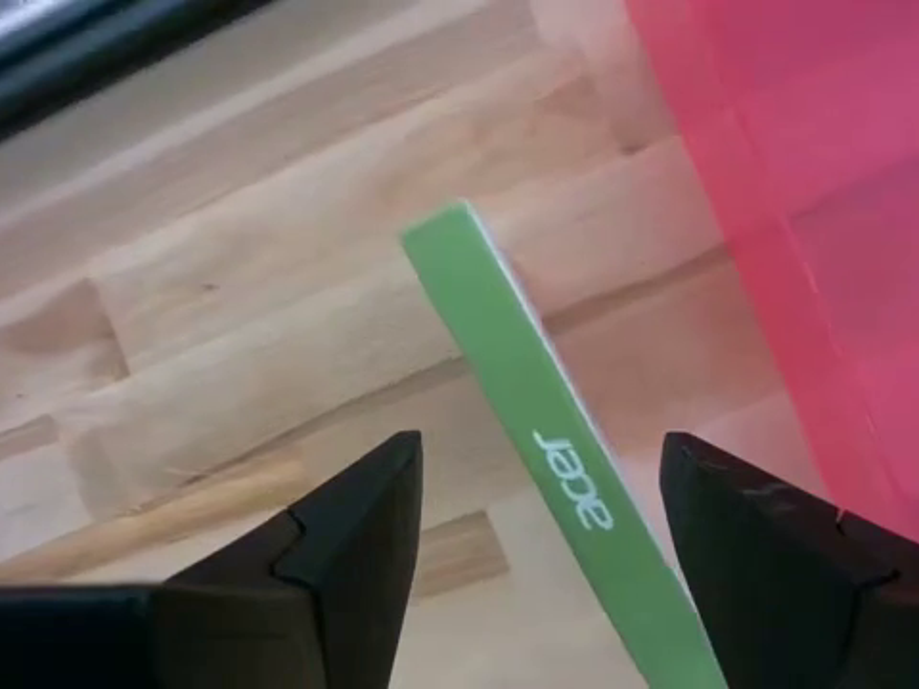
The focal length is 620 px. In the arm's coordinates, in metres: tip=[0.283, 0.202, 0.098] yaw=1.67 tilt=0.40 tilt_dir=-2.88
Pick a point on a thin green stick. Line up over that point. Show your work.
Thin green stick: at (521, 400)
Going straight down, the gripper lands at: (543, 451)
Offset right in the image: about -0.004 m
Offset up in the image: about 0.010 m
Image right, in the arm's axes = (cos(yaw), sin(yaw)) = (cos(1.67), sin(1.67)) = (-0.099, 0.995)
Image up, in the arm's axes = (-sin(yaw), cos(yaw)) = (-0.995, -0.099)
Move = offset right * image right + offset up * image up = -0.004 * (-0.099, 0.995) + 0.010 * (-0.995, -0.099) = (-0.010, -0.005) m
New position = tip + move = (0.283, 0.202) + (-0.010, -0.005) = (0.273, 0.197) m
Distance to move = sqrt((-0.010)^2 + (-0.005)^2) = 0.011 m
Lined up before the move (within 0.02 m)? 0.011 < 0.02, so yes
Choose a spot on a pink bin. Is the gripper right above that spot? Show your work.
Pink bin: at (883, 249)
Going straight down, the gripper lands at: (543, 451)
Offset right in the image: about 0.108 m
Offset up in the image: about 0.055 m
Image right, in the arm's axes = (cos(yaw), sin(yaw)) = (cos(1.67), sin(1.67)) = (-0.099, 0.995)
Image up, in the arm's axes = (-sin(yaw), cos(yaw)) = (-0.995, -0.099)
Move = offset right * image right + offset up * image up = 0.108 * (-0.099, 0.995) + 0.055 * (-0.995, -0.099) = (-0.065, 0.102) m
New position = tip + move = (0.283, 0.202) + (-0.065, 0.102) = (0.218, 0.304) m
Distance to move = sqrt((-0.065)^2 + 0.102^2) = 0.121 m
Lined up (within 0.02 m)? 0.121 >= 0.02, so no
